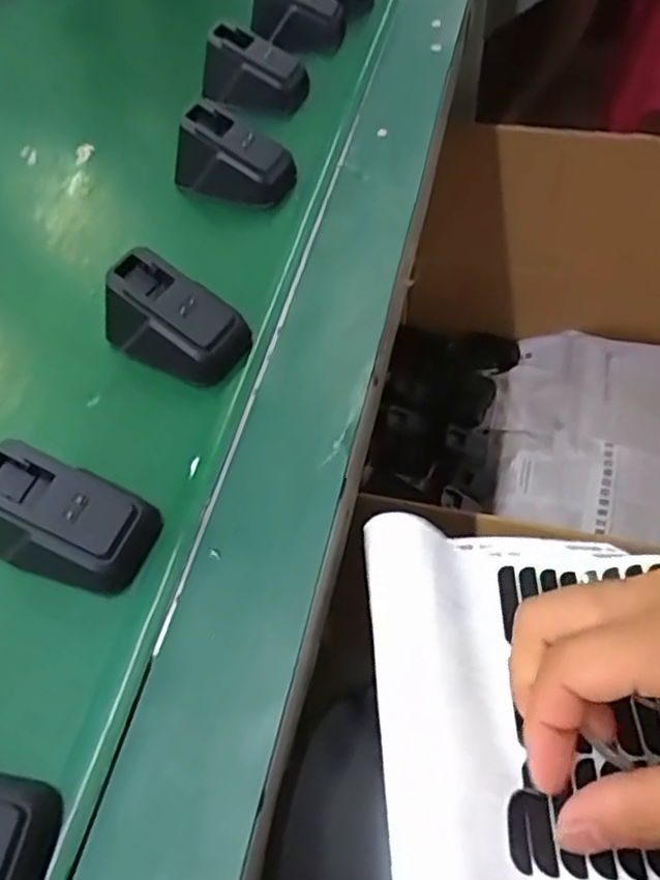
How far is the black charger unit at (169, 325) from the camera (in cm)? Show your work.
Edge pixels: (105, 276), (237, 365)
Physical size ≈ 7.7 cm
Apparent size = sqrt((237 - 105)^2 + (365 - 276)^2) = 159 px
Focal length ≈ 680 px
Distance = focal length * physical size / apparent size = 680 * 7.7 / 159 = 32.9 cm
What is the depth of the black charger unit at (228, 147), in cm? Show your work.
Edge pixels: (178, 139), (296, 178)
Physical size ≈ 7.5 cm
Apparent size = sqrt((296 - 178)^2 + (178 - 139)^2) = 124 px
Distance = focal length * physical size / apparent size = 680 * 7.5 / 124 = 41.1 cm
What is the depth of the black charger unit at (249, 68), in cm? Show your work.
Edge pixels: (205, 57), (309, 86)
Physical size ≈ 7.5 cm
Apparent size = sqrt((309 - 205)^2 + (86 - 57)^2) = 108 px
Distance = focal length * physical size / apparent size = 680 * 7.5 / 108 = 47.2 cm
